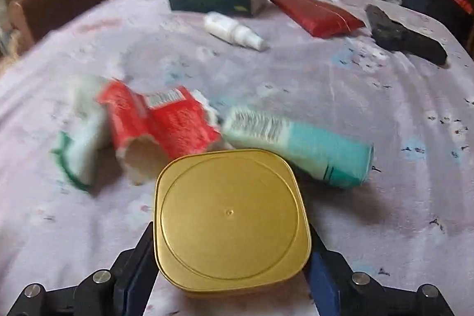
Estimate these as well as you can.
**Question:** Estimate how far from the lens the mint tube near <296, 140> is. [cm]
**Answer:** 10.7 centimeters

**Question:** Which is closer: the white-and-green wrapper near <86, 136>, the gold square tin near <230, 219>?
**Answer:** the gold square tin

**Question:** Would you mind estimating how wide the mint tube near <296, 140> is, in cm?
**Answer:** 2.0 centimeters

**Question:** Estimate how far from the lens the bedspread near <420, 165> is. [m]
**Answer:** 0.147 meters

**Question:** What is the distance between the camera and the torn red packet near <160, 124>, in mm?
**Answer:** 161 millimeters

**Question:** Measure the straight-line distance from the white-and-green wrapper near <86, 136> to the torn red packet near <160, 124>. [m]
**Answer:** 0.054 meters

